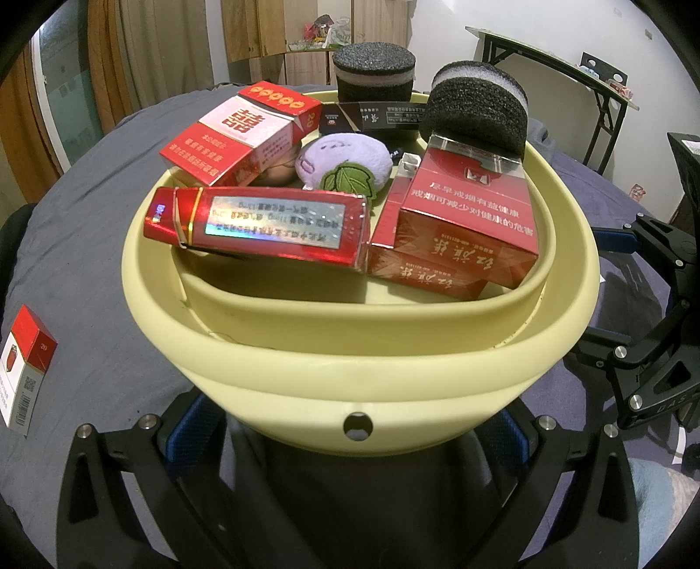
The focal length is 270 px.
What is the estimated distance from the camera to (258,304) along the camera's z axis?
0.074m

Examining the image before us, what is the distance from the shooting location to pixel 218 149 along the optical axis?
8.7 centimetres

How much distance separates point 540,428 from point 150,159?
0.398m

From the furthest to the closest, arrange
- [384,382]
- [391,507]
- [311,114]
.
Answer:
[311,114] > [391,507] > [384,382]

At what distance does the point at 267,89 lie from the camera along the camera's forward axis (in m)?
0.102

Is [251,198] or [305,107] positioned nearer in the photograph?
[251,198]

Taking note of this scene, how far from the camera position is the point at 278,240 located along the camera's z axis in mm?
68

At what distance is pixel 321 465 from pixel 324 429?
0.035 m

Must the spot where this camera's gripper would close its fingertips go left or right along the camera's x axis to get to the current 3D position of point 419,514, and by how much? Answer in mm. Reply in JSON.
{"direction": "right", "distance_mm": 26}

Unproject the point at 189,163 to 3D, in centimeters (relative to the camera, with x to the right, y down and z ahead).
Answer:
(-6.2, -5.4, 8.4)

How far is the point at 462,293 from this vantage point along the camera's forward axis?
9.5 centimetres

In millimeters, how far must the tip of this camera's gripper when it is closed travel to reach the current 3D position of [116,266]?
176

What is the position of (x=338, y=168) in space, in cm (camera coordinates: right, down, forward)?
(-0.3, -5.6, 10.6)

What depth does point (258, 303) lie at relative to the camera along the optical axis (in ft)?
0.244

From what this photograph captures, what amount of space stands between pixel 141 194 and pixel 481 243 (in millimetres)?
277

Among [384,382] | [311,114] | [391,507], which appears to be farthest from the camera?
[311,114]

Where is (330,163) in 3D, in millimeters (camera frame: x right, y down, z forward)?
(-7, -60, 107)

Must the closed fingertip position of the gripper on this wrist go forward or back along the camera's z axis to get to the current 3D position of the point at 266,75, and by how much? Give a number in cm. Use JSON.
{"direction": "forward", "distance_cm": 109.0}

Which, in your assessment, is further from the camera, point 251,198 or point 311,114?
point 311,114

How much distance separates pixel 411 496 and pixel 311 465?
37 millimetres

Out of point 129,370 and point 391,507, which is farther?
point 129,370

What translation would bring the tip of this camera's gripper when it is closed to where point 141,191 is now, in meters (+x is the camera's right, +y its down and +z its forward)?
(-0.200, -0.141, 0.061)

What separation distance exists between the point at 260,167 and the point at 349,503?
13.3 cm

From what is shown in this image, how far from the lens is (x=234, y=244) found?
70mm

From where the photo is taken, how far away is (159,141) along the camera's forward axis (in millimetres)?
255

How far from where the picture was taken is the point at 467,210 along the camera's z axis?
76 millimetres

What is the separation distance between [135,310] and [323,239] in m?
0.061
